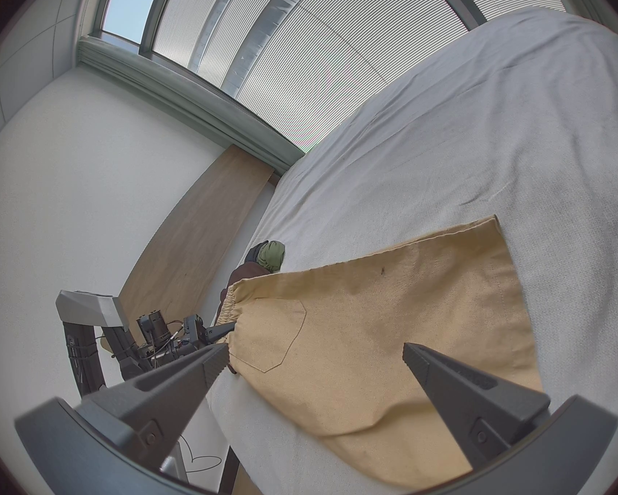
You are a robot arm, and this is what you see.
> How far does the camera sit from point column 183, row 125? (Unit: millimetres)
1140 millimeters
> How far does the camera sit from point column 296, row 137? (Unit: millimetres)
1249 millimeters
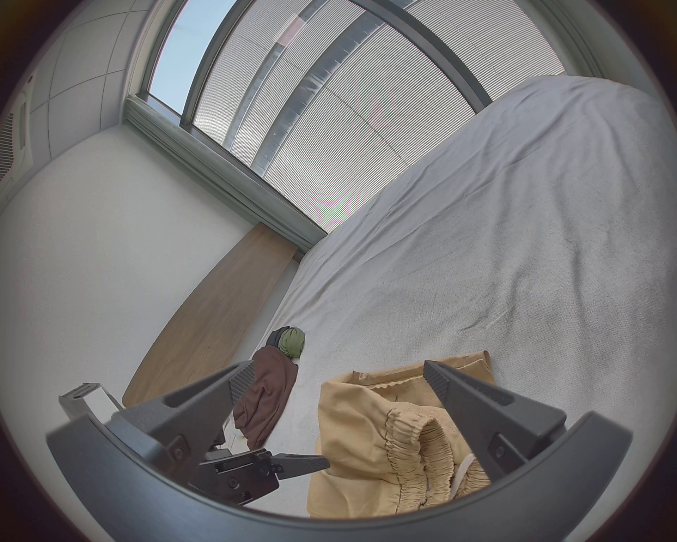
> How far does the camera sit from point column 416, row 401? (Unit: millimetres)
180 millimeters
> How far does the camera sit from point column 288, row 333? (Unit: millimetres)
600 millimeters
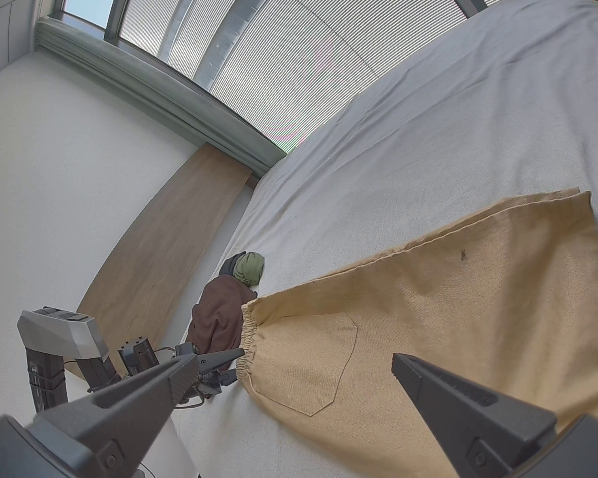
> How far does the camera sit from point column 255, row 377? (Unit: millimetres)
245 millimeters
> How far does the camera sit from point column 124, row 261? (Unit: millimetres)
781 millimeters
